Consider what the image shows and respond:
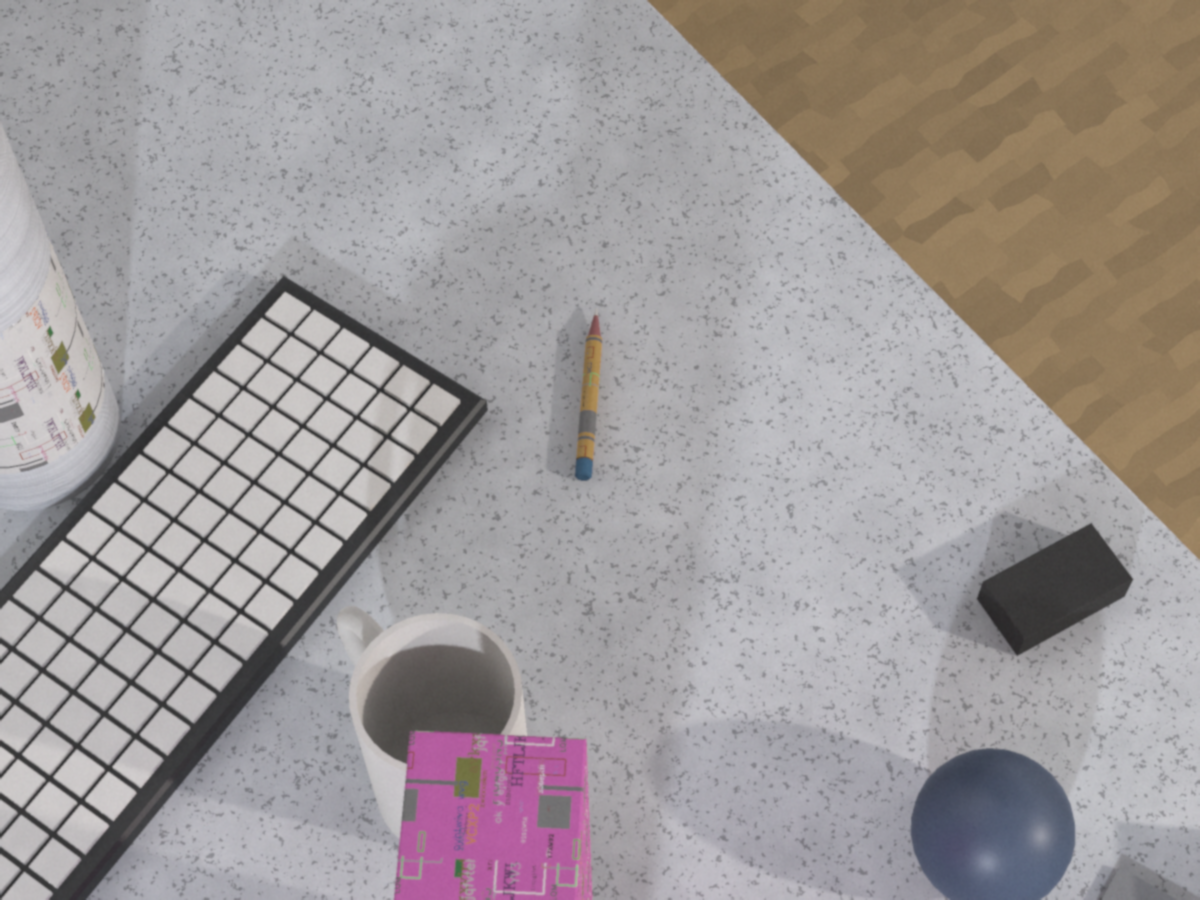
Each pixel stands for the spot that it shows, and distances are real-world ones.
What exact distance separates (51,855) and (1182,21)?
4.996ft

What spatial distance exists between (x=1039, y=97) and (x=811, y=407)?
1.073 m

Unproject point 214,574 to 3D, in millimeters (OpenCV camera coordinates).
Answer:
(-184, 59, 1043)

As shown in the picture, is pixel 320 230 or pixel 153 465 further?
pixel 320 230

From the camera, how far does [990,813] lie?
0.929 m

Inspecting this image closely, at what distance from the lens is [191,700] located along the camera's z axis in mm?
1013

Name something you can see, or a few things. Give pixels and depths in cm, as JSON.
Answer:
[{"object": "pen", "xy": [589, 402], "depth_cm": 109.5}, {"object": "ball", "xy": [993, 827], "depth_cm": 92.7}]

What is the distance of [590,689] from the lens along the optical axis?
1.032m

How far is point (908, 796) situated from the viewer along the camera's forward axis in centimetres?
100.7

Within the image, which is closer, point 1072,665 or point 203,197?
point 1072,665

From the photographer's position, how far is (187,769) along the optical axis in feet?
3.304

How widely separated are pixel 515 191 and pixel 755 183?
128 mm

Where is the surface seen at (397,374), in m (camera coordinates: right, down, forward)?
(-0.101, -0.038, 1.094)

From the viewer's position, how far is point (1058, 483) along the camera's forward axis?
3.548 ft

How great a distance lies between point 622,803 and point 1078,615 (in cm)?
23.4

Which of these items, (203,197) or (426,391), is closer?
(426,391)

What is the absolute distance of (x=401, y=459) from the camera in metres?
1.071

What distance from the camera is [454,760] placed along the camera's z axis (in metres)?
0.720
